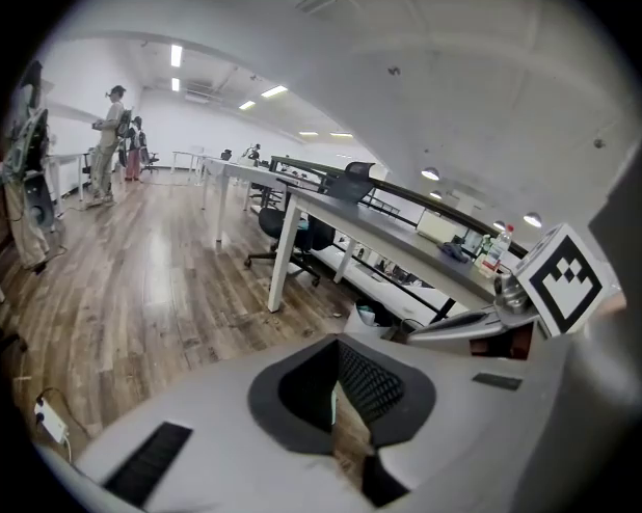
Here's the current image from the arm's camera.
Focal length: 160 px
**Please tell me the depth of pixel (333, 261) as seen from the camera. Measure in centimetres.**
It's about 158.9 cm away.

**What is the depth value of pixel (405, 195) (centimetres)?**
Depth: 106.3 cm.

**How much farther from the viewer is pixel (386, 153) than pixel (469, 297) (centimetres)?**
My estimate is 308.8 cm.

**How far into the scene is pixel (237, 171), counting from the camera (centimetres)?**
116.3 cm or so.

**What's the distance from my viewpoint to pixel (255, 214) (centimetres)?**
Depth: 235.2 cm.

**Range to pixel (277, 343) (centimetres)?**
Looks like 76.0 cm.

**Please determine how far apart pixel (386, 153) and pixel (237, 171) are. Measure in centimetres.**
Somewhere around 378.5 cm.

